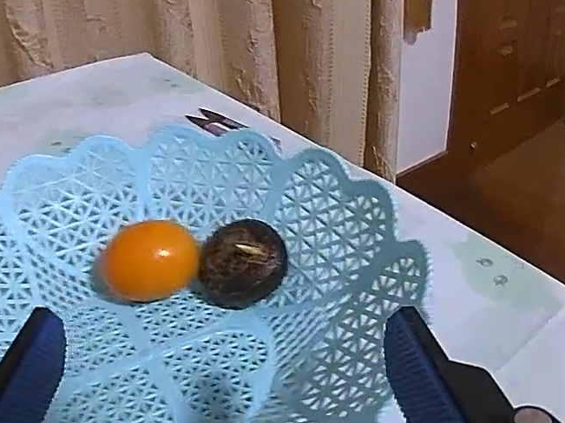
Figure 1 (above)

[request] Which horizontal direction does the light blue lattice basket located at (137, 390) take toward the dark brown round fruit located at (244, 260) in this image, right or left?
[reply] Right.
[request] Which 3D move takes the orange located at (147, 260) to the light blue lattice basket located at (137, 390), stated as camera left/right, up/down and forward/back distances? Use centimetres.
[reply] 0.1 cm to the left, 4.8 cm down, 3.4 cm back.
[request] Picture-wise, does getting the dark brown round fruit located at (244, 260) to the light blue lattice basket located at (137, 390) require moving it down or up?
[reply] Down.
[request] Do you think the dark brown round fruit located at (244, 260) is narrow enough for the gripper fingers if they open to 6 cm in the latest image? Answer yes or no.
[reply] Yes.
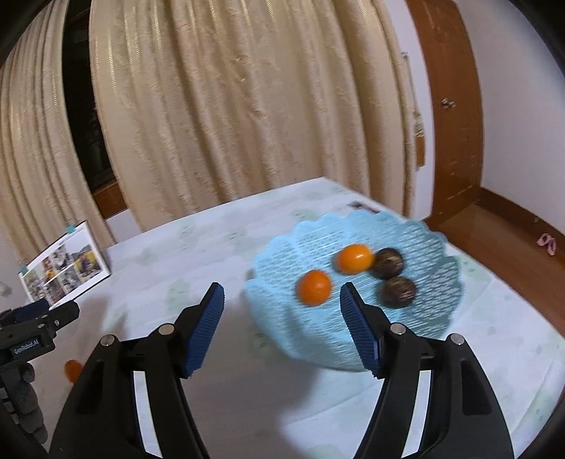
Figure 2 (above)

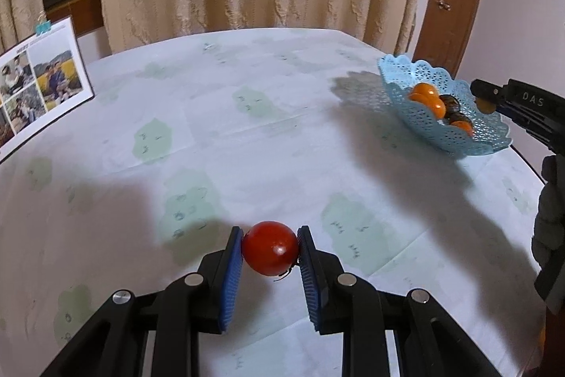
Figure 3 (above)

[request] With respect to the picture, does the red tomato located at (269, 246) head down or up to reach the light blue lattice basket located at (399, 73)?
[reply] Up.
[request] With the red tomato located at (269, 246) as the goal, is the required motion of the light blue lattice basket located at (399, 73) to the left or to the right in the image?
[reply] Left.
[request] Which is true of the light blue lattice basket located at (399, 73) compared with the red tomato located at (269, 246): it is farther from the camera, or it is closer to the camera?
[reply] Farther.
